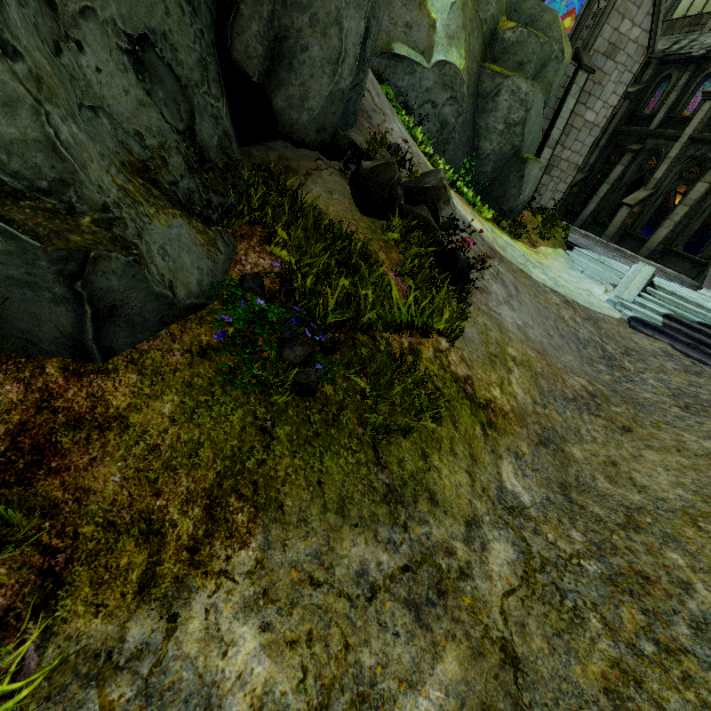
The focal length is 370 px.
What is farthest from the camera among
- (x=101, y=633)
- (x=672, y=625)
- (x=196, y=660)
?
(x=672, y=625)

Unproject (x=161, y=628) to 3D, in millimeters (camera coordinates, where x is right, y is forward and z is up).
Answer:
(-931, 1763, -1309)

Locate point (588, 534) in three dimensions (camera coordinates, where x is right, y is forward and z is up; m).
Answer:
(2.36, 3.70, -1.82)

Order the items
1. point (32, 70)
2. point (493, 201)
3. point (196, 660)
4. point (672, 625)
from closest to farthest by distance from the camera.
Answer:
1. point (196, 660)
2. point (32, 70)
3. point (672, 625)
4. point (493, 201)

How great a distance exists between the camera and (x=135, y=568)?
1.86 m

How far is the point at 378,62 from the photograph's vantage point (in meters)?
9.93

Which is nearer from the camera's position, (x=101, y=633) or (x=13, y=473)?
(x=101, y=633)

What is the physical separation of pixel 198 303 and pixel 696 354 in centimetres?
1178

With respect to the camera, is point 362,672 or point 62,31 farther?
point 62,31

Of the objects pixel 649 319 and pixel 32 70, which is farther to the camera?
pixel 649 319

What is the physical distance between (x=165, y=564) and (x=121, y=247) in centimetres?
187

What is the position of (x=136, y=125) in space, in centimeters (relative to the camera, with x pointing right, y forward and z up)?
(-193, 324, 203)

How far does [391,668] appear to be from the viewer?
2202 millimetres

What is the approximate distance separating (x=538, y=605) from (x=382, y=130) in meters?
7.69

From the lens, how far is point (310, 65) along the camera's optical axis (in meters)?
4.50

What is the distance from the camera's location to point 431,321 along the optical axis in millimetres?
2793

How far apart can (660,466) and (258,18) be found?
754 centimetres

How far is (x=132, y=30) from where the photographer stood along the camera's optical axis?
3.23 metres

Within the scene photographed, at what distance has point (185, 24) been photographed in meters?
3.71

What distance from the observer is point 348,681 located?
2040 millimetres

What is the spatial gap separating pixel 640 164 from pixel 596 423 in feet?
72.4

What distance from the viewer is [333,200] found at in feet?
16.7

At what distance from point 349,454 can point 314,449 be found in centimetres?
31
